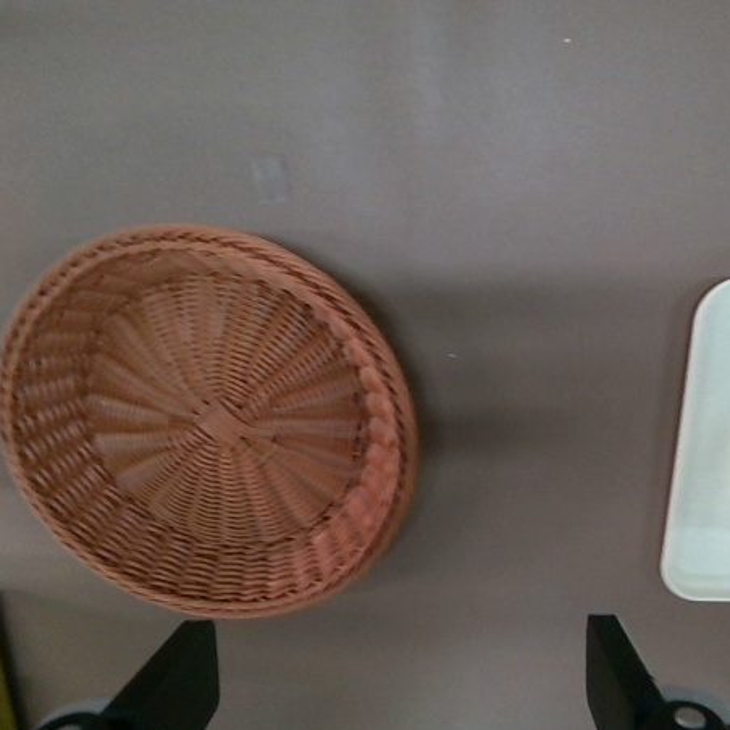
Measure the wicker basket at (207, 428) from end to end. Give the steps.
Real span ~ 29.7 cm
Opposite edges: (21, 302), (392, 538)
Span in the image = sqrt((392 - 21)**2 + (538 - 302)**2) = 440 px
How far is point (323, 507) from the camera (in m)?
0.500
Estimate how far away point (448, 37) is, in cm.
40.6
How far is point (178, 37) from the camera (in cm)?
41.2
